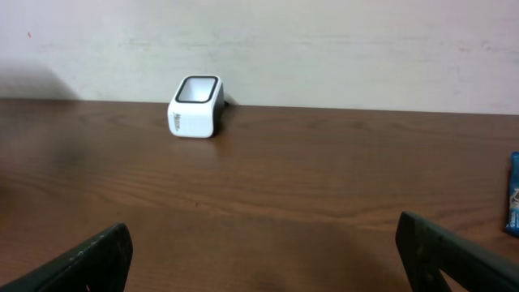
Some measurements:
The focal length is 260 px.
In the left-right direction, how far is the blue packet from the fingers? I need it in centimetres. 35 centimeters to the right
Teleop check — nudging the hand 50 centimeters forward, would it still be short of the blue packet? No
